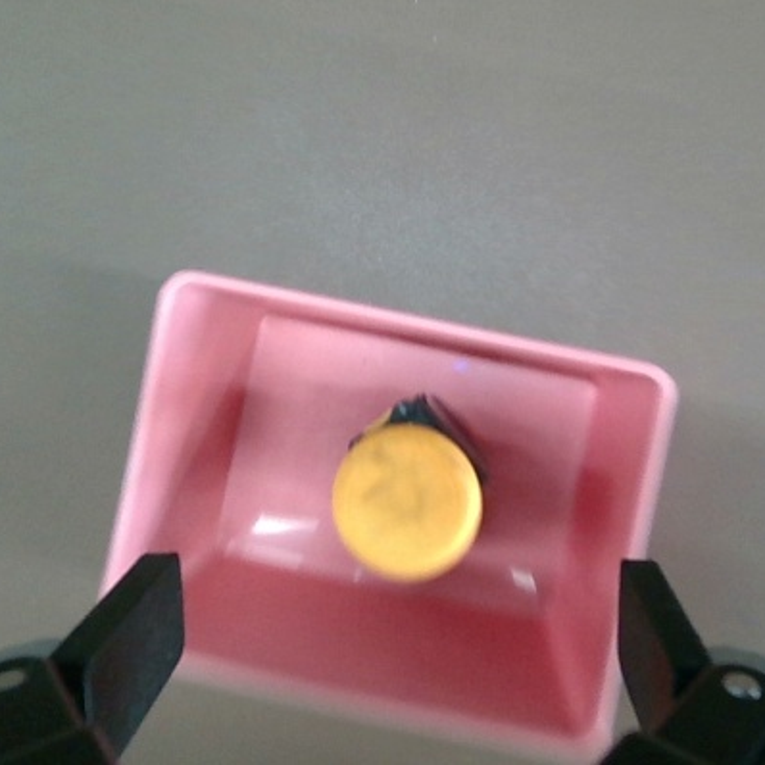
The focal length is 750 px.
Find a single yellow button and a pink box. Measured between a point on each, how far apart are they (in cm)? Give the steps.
Single yellow button: pixel (406, 506), depth ≈ 18.7 cm
Pink box: pixel (181, 419), depth ≈ 22.0 cm
Gap across the image ≈ 7.1 cm
Depth gap = 22.0 - 18.7 = 3.3 cm
Straight-line distance = √(gap across the image² + depth gap²) = √(7.1² + 3.3²) = 7.8 cm
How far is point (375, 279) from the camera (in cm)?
27.2
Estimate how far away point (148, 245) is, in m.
0.27
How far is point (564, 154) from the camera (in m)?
0.27
